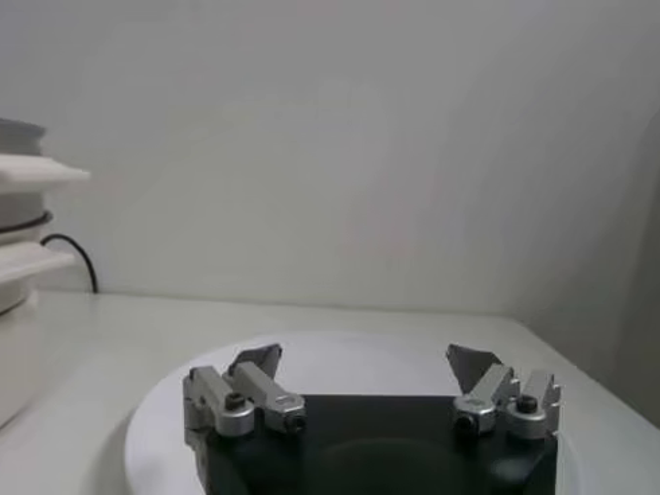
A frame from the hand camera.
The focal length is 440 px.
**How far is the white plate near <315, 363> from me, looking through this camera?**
~17.7 inches

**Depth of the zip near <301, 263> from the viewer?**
not in frame

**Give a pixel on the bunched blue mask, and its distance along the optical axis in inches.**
no bunched blue mask in this image

